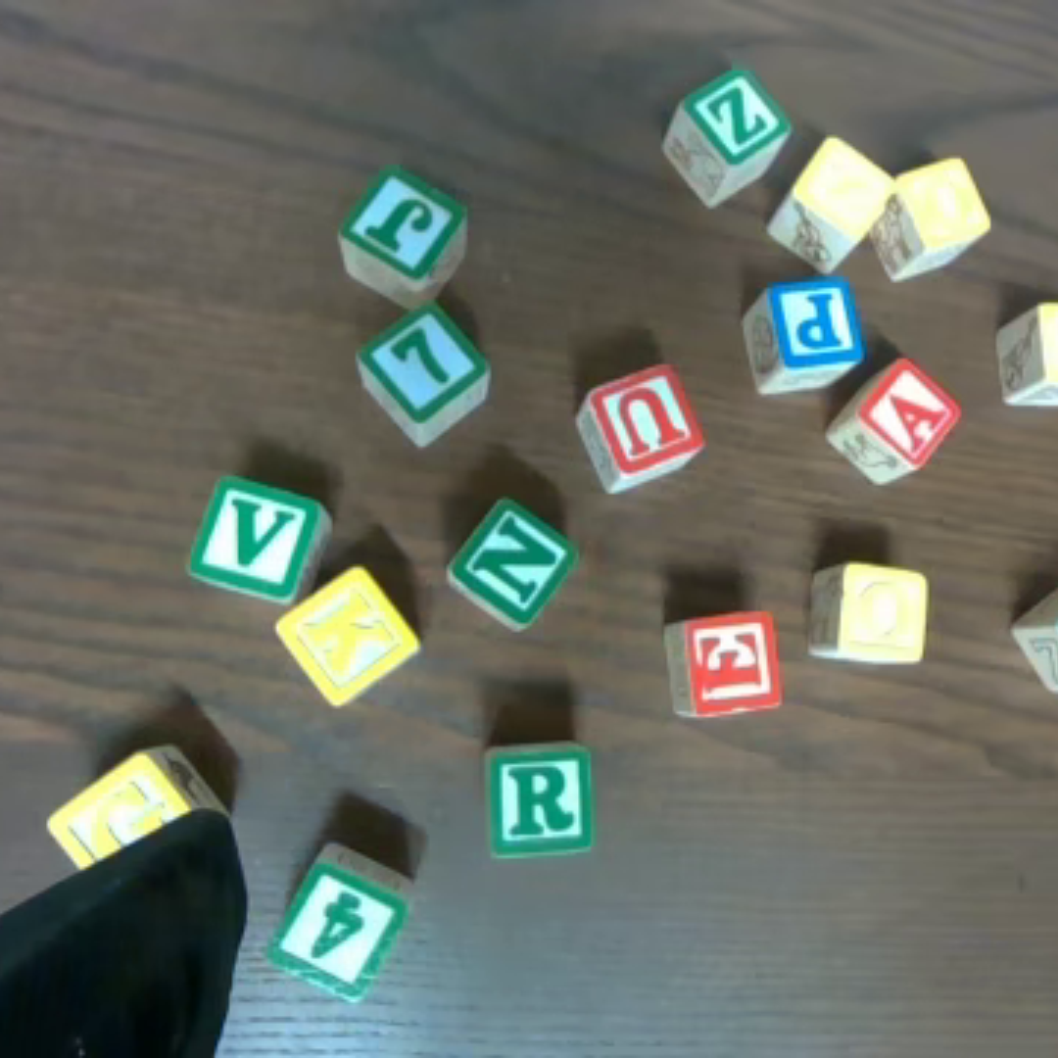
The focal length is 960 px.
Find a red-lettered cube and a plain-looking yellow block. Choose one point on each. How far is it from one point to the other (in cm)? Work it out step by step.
Red-lettered cube: at (724, 648), depth ≈ 30.0 cm
Plain-looking yellow block: at (154, 789), depth ≈ 25.8 cm
Gap across the image ≈ 16.1 cm
Depth gap = 30.0 - 25.8 = 4.2 cm
Total distance = √(gap across the image² + depth gap²) = √(16.1² + 4.2²) = 16.6 cm
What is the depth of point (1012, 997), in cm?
33.5
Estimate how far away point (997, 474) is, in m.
0.366
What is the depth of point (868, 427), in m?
0.324
